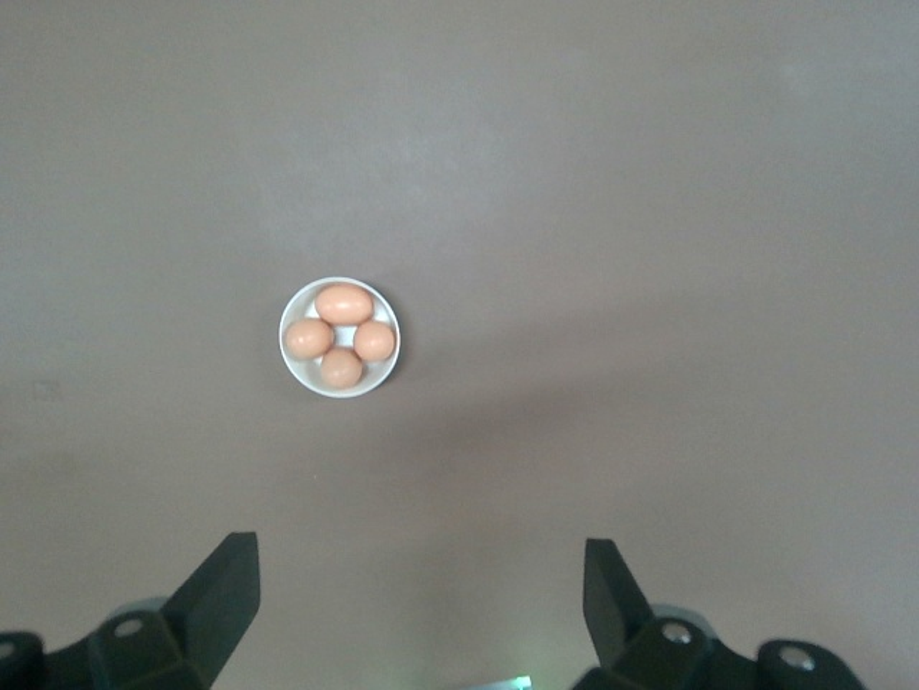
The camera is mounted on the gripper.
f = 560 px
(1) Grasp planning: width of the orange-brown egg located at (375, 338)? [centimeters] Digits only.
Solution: 4.0
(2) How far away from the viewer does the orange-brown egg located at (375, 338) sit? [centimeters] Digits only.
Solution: 54.9
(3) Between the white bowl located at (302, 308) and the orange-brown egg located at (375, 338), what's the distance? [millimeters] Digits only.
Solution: 87
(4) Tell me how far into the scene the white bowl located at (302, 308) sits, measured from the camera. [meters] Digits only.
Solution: 0.570
